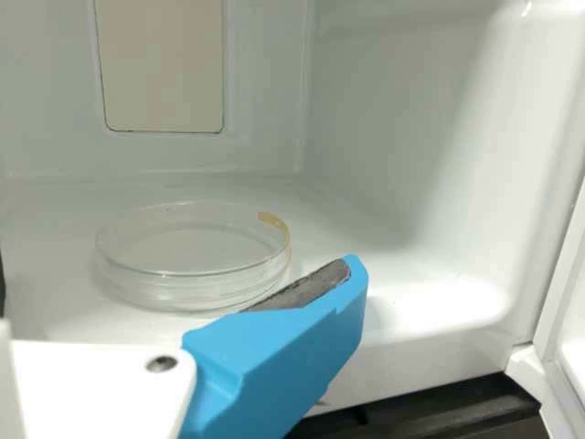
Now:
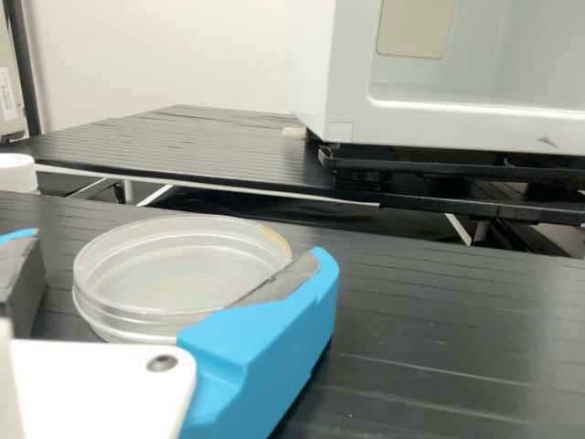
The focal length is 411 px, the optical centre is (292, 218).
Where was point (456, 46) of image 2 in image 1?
[237, 111]
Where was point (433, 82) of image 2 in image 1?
[215, 164]
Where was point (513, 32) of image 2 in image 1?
[313, 89]
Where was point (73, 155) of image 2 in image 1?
out of view
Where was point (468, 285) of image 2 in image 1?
out of view
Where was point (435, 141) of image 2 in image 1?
out of view
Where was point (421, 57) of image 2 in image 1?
[188, 130]
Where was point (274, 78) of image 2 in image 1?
hidden
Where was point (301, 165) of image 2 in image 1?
out of view
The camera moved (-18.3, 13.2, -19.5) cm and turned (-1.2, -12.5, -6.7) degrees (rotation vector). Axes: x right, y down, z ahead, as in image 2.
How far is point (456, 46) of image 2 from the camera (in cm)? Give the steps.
In image 1: (237, 111)
Lens distortion: small
Without the rotation = (237, 111) rotated by (1.2, 12.5, 6.7) degrees = (340, 102)
Parallax in x = 340 - 456 = -116 px
Pixels from centre = 340 - 292 = 48 px
Depth = (focal length × move right - pixels from centre × move ahead) / parallax = (411 × (-18.3) - 48 × (-19.5)) / (-116) = (-7521.3 - (-936)) / (-116) = -6585.3 / (-116) = 56.8 cm
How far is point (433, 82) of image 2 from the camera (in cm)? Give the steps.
In image 1: (215, 164)
Lens distortion: small
Without the rotation = (215, 164) rotated by (1.2, 12.5, 6.7) degrees = (312, 153)
Parallax in x = 312 - 433 = -121 px
Pixels from centre = 312 - 292 = 20 px
Depth = (focal length × move right - pixels from centre × move ahead) / parallax = (411 × (-18.3) - 20 × (-19.5)) / (-121) = (-7521.3 - (-390)) / (-121) = -7131.3 / (-121) = 58.9 cm
